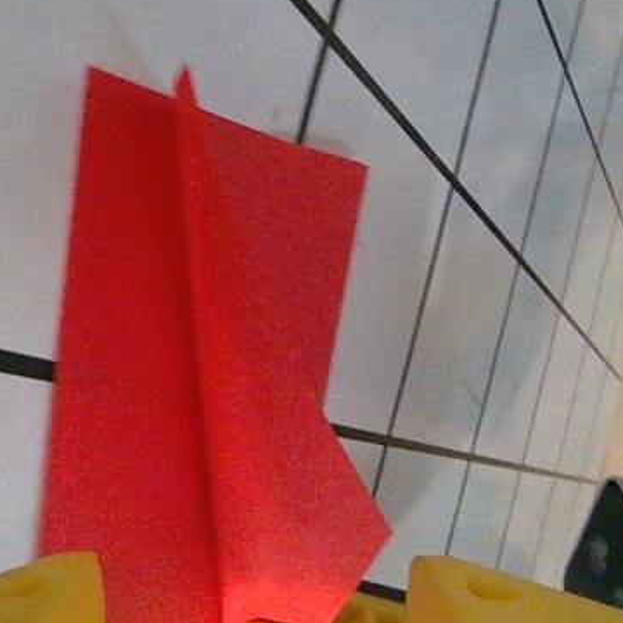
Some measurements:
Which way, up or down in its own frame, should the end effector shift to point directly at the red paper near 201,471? Down.
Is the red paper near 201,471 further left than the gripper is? Yes.
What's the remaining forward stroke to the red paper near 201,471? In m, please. 0.064 m.
